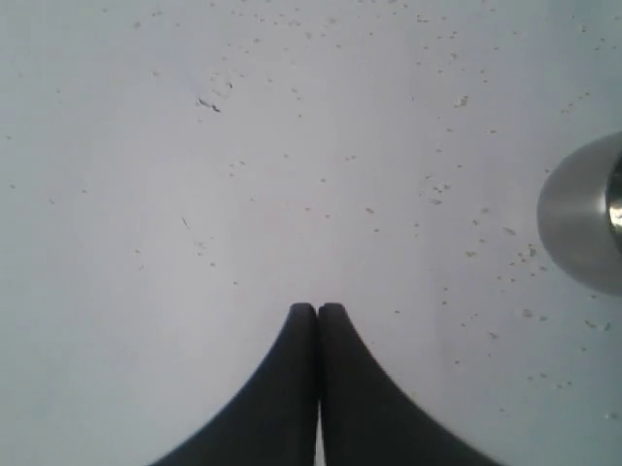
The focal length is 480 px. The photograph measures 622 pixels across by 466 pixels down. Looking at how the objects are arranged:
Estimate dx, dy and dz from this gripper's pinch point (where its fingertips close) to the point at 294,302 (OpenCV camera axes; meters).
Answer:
(-0.010, 0.018, 0.140)

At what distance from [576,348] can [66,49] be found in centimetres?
32.8

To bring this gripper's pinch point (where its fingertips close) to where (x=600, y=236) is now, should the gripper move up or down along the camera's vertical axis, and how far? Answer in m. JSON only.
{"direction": "up", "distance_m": 0.022}

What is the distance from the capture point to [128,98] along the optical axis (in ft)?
0.92

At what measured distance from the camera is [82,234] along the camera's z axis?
0.27m

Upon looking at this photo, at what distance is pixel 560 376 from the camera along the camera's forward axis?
0.24 meters

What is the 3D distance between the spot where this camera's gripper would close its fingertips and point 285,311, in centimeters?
14.2

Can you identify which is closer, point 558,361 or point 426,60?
point 558,361

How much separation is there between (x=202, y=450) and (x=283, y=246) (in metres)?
0.20

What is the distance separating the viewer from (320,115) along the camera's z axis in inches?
10.61

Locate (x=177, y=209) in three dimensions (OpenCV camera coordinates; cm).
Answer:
(-7.5, -0.1, 27.0)

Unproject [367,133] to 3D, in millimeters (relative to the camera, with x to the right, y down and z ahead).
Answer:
(32, -43, 266)

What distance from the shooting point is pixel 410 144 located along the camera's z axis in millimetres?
264

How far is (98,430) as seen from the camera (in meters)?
0.26

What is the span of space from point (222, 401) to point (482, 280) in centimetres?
15.2

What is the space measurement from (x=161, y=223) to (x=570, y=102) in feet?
0.76

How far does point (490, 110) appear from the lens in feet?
0.86

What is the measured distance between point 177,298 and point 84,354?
0.194ft

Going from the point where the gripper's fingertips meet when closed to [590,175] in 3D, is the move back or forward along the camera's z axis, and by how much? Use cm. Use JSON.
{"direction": "forward", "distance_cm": 7.4}

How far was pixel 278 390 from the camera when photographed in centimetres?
7.8

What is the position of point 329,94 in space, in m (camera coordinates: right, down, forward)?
(0.011, -0.066, 0.270)

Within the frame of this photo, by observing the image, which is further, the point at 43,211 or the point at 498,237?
the point at 43,211

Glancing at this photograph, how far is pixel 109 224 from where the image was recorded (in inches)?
10.71

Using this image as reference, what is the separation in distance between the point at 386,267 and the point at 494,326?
6.3 centimetres
